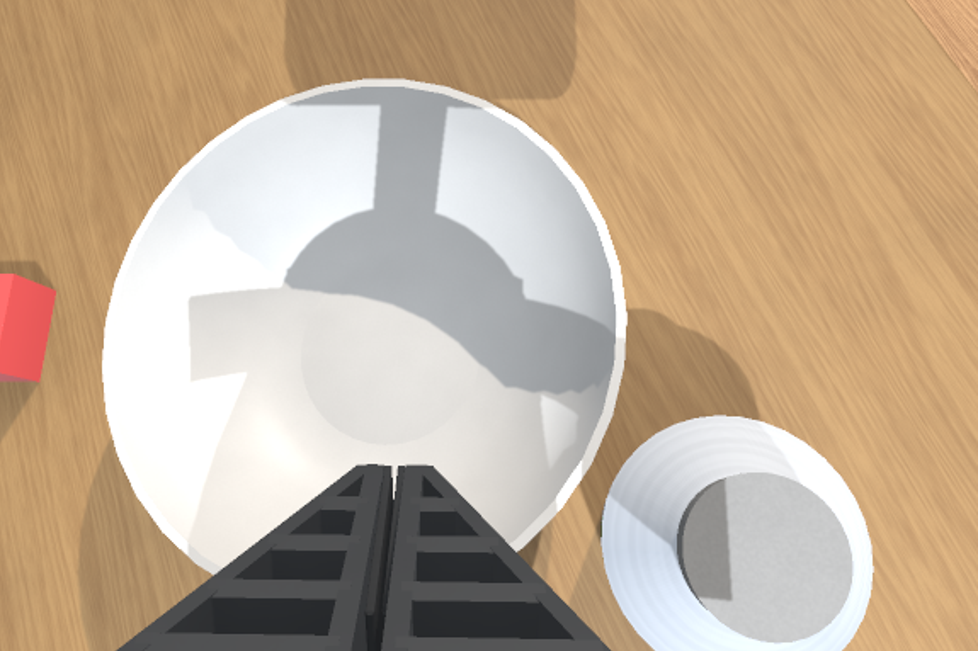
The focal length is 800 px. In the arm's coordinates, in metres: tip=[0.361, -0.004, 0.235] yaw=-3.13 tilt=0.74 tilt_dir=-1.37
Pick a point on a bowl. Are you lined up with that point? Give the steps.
Bowl: pixel (363, 317)
Spot straight below the gripper: (501, 505)
Offset right in the image: about -0.057 m
Offset up in the image: about 0.072 m
Image right, in the arm's axes = (cos(yaw), sin(yaw)) = (cos(-3.13), sin(-3.13)) = (-1.000, -0.012)
Image up, in the arm's axes = (-sin(yaw), cos(yaw)) = (0.012, -1.000)
Move = offset right * image right + offset up * image up = -0.057 * (-1.000, -0.012) + 0.072 * (0.012, -1.000) = (0.058, -0.071) m
Goal = tip + move = (0.361, -0.004) + (0.058, -0.071) = (0.419, -0.075) m
Length of the move = sqrt(0.058^2 + (-0.071)^2) = 0.092 m
Lined up (within 0.02 m)? 0.092 >= 0.02, so no
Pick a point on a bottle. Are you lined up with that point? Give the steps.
Bottle: pixel (735, 544)
Spot straight below the gripper: (501, 505)
Offset right in the image: about 0.057 m
Offset up in the image: about -0.007 m
Image right, in the arm's axes = (cos(yaw), sin(yaw)) = (cos(-3.13), sin(-3.13)) = (-1.000, -0.012)
Image up, in the arm's axes = (-sin(yaw), cos(yaw)) = (0.012, -1.000)
Move = offset right * image right + offset up * image up = 0.057 * (-1.000, -0.012) + (-0.007) * (0.012, -1.000) = (-0.057, 0.006) m
Goal = tip + move = (0.361, -0.004) + (-0.057, 0.006) = (0.304, 0.002) m
Length of the move = sqrt((-0.057)^2 + 0.006^2) = 0.057 m
Lined up (within 0.02 m)? 0.057 >= 0.02, so no
